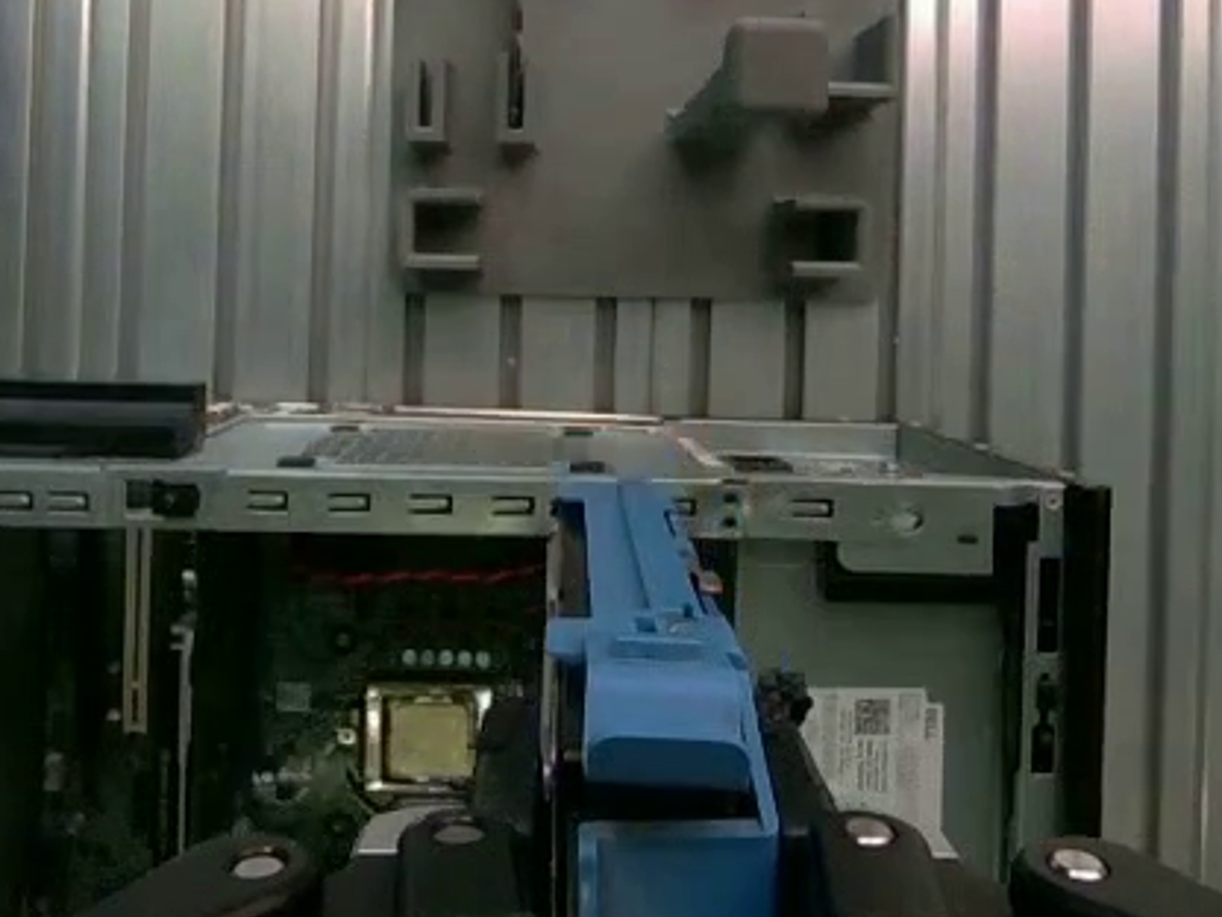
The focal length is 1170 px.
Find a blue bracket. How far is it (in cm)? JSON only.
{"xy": [677, 892], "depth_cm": 11.7}
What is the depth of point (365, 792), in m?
0.464
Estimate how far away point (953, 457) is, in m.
0.413
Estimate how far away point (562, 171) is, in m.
0.478
